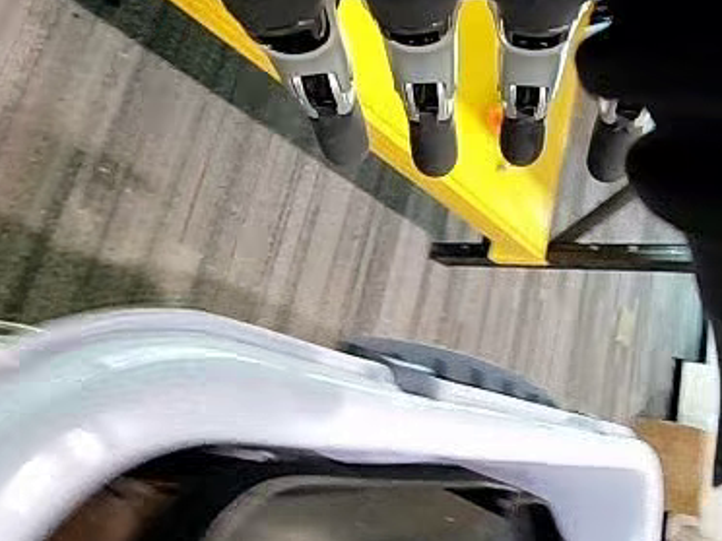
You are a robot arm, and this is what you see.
Depth to the spot at (565,510), please.
Answer: Roughly 38.7 centimetres
Let me know whether the spot at (340,536) is farther from the camera than 40 centimetres. Return a boolean.
Answer: False
The spot at (451,322) or the spot at (28,501), which one's closer?
Answer: The spot at (28,501)
